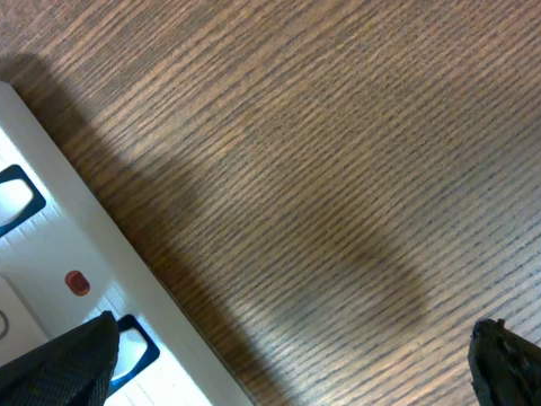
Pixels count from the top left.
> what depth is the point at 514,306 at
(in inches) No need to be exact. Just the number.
4
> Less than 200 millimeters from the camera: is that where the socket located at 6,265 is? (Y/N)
Y.
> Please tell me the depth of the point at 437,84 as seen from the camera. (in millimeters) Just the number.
104
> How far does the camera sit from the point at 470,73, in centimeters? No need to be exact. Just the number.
10
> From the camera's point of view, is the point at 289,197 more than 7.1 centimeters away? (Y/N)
Y.
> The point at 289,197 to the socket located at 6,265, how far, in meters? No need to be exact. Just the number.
0.08
